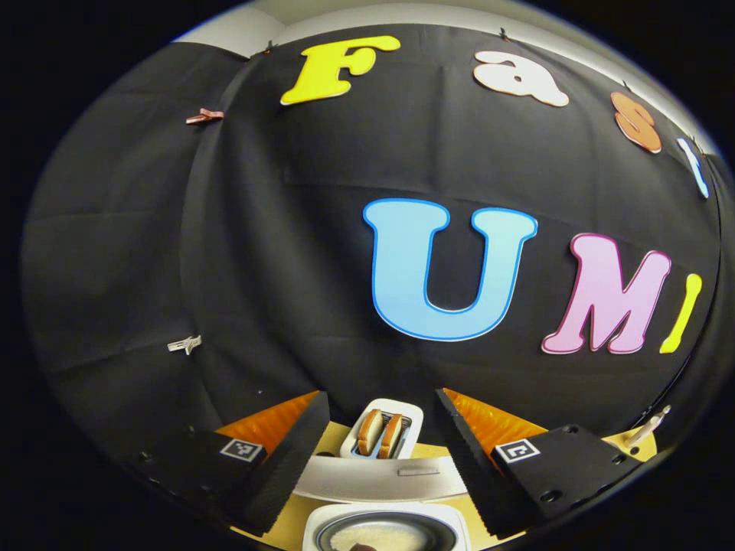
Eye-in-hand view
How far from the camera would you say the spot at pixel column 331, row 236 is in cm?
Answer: 50.2cm.
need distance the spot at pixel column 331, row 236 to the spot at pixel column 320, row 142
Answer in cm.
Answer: Best guess: 24.7cm.
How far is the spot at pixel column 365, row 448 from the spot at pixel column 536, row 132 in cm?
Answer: Just about 75.7cm.
